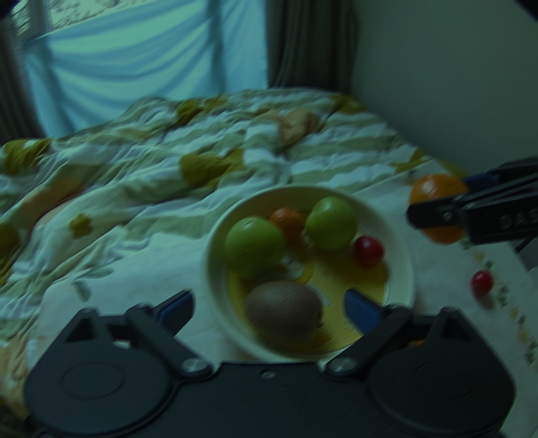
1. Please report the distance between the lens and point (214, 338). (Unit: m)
0.200
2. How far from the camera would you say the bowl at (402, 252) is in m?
0.219
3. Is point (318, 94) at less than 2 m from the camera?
Yes.
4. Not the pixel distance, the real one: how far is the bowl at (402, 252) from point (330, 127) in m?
0.685
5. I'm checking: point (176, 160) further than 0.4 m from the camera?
Yes.
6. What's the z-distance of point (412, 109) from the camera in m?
0.804
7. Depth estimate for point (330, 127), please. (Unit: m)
0.780
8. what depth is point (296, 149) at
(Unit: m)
0.716
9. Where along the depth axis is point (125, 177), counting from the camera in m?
0.609
